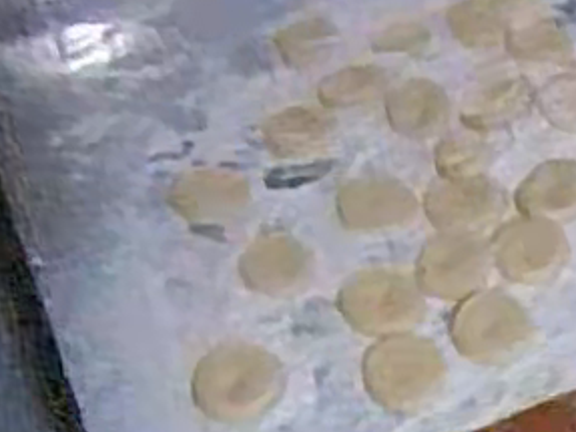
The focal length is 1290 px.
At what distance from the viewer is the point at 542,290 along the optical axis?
29.14 inches

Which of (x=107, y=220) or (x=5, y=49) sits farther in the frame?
(x=5, y=49)

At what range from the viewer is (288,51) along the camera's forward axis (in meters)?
0.97

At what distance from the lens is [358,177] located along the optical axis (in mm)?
857

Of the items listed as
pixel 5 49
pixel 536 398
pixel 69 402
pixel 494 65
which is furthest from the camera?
pixel 5 49

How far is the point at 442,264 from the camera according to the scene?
0.78 m

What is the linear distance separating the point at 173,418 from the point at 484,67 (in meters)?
0.32

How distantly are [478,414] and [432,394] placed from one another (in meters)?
0.03

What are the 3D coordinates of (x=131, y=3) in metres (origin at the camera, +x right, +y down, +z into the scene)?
(-0.131, -0.179, 1.104)

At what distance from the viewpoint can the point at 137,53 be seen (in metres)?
1.04

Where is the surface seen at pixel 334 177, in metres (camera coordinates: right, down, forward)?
(0.031, -0.025, 0.862)

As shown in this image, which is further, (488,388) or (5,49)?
(5,49)

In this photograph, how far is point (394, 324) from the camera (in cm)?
74.8

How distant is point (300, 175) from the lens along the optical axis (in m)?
0.87

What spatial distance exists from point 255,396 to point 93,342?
12.6 centimetres

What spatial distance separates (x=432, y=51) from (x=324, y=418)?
1.016 feet

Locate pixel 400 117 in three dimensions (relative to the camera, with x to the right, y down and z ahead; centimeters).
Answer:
(7.8, -6.8, 89.0)

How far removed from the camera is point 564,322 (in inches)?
28.76

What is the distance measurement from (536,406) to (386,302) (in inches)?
4.49

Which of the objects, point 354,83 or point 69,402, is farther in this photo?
point 354,83

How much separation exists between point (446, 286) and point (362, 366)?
7.2cm

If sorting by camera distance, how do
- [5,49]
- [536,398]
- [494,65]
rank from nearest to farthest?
[536,398]
[494,65]
[5,49]

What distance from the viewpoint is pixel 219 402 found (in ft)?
2.44
